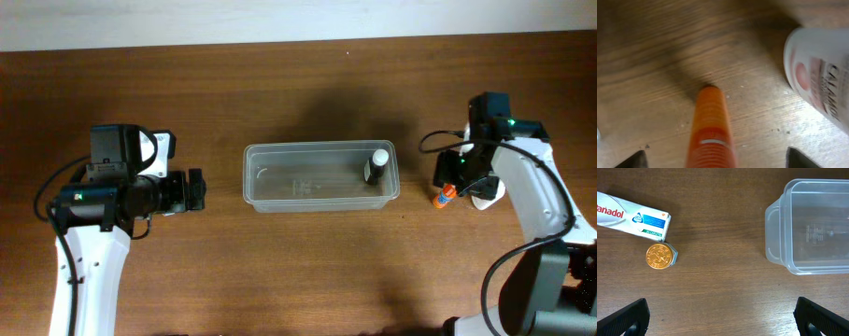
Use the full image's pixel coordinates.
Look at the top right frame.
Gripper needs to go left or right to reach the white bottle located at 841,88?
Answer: Right.
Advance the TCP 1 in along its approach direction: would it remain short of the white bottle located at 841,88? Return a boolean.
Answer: False
